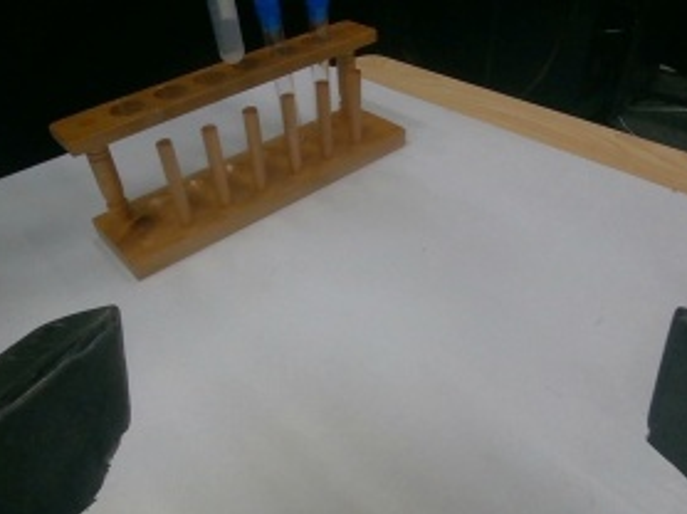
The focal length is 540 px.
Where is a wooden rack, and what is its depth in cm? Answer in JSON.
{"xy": [156, 228], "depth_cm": 35.6}
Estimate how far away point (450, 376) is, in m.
0.270
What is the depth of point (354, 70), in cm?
41.2
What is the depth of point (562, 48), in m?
1.386
